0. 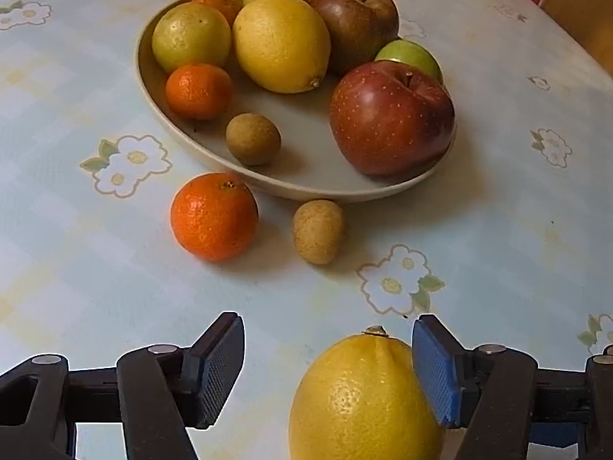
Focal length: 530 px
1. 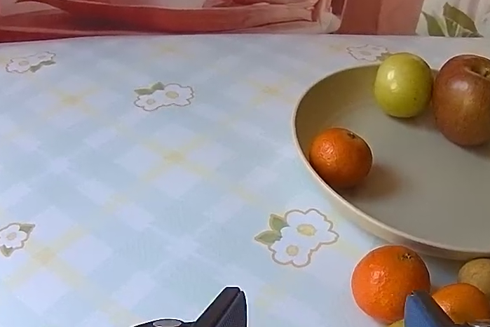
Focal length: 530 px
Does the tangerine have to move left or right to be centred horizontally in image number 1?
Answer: left
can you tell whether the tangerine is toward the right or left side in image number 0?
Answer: left
